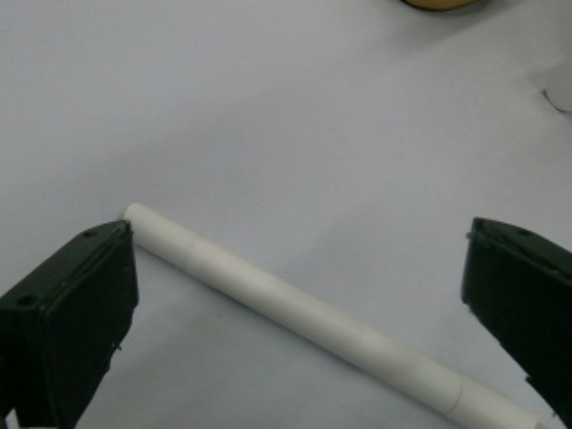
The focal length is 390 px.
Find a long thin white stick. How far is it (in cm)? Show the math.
Location: (301, 313)
Edges: (323, 347), (340, 314)
Apparent size = √((340 − 323)² + (347 − 314)²) = 37 px
True size ≈ 1.2 cm
Depth = focal length × true size ÷ apparent size = 390 × 1.2 ÷ 37 = 12.6 cm
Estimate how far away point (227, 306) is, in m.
0.130
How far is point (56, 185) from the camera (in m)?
0.149
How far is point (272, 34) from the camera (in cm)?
20.4
